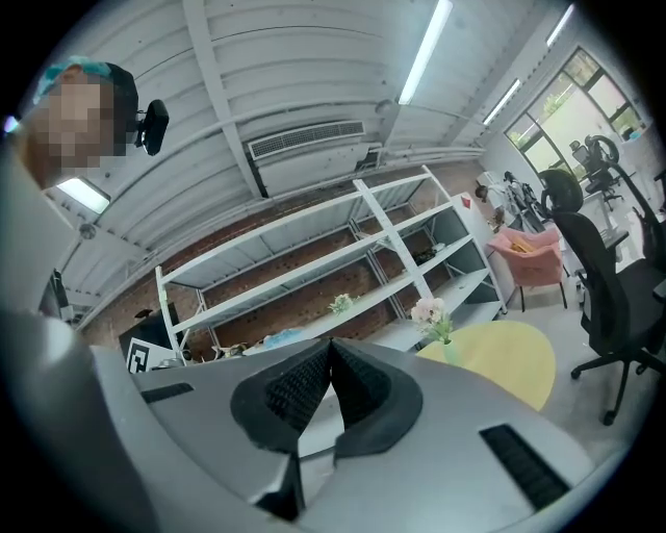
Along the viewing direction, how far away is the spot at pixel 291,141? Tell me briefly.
About 1.27 metres from the camera.

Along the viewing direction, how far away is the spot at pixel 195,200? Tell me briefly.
About 1.51 metres from the camera.

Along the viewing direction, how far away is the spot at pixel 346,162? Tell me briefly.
About 1.81 metres from the camera.

